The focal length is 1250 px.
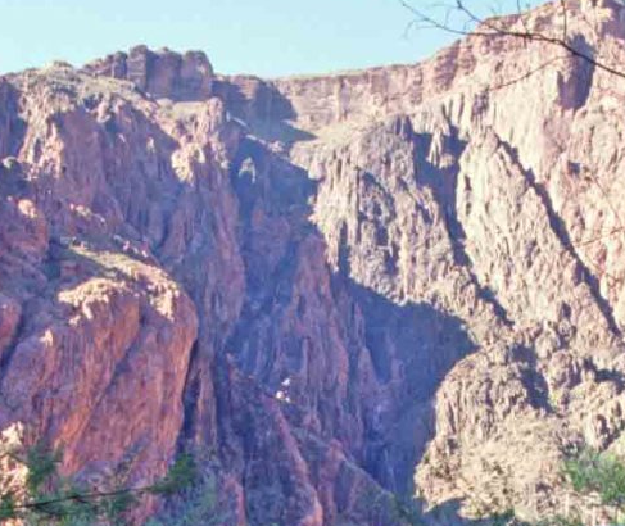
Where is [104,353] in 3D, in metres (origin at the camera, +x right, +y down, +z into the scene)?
(-10.16, 4.46, 61.65)

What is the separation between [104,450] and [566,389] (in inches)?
1172

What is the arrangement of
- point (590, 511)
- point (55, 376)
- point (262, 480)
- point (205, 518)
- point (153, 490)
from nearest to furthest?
point (153, 490) → point (205, 518) → point (590, 511) → point (55, 376) → point (262, 480)

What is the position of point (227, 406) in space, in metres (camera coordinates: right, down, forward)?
(-4.85, 8.21, 71.45)

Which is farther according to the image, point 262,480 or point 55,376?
point 262,480

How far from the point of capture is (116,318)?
62.1 m

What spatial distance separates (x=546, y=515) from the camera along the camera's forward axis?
1101 inches

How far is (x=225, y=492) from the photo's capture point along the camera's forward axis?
210 ft

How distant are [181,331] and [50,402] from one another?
1060 centimetres

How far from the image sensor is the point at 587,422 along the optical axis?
2819 inches

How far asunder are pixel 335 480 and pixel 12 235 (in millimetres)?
26019

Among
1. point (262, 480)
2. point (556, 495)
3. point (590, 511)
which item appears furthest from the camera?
point (262, 480)

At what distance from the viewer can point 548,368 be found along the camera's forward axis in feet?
256

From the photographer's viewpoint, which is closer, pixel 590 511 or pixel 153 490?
pixel 153 490

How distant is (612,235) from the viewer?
4120 mm

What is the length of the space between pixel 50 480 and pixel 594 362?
69.7 meters

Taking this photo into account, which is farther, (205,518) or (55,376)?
(55,376)

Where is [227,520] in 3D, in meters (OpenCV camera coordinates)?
(-4.22, 12.78, 61.57)

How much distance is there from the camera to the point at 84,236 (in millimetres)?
67465

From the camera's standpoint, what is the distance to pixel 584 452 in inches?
1365

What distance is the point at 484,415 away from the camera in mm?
77782

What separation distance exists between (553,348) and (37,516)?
7237 centimetres

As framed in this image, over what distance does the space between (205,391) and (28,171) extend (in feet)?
50.1
